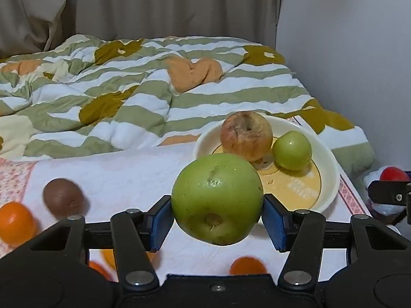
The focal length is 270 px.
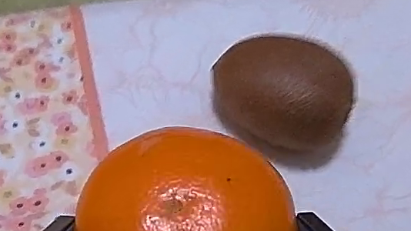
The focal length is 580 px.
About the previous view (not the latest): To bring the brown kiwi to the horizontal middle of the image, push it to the right.
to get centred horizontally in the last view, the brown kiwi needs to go left.
